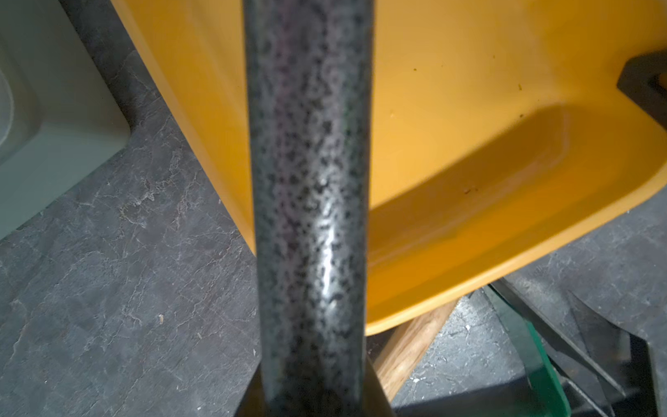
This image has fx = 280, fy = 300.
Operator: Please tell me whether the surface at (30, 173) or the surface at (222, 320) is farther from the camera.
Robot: The surface at (222, 320).
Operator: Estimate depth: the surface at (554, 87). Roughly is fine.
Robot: 22 cm.
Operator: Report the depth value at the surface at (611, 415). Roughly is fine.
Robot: 25 cm.
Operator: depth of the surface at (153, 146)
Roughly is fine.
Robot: 23 cm.
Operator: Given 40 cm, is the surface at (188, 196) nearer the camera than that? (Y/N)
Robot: Y.
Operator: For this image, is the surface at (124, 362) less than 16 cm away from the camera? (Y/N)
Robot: N.
